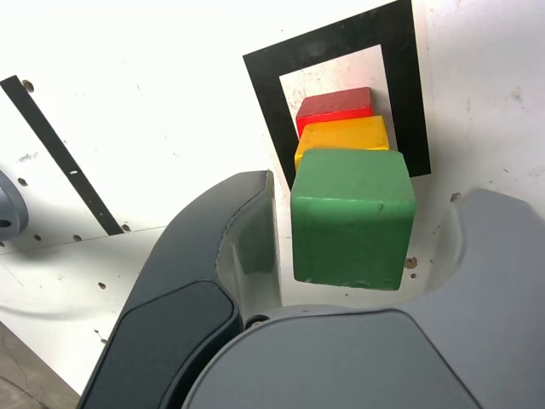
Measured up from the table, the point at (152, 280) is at 165 mm.
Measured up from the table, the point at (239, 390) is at 188 mm.
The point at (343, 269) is 122 mm above the table.
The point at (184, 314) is 173 mm above the table.
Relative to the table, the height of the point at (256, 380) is 186 mm.
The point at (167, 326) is 176 mm above the table.
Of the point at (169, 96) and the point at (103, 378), the point at (103, 378) is higher.
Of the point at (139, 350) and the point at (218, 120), the point at (218, 120) is lower.
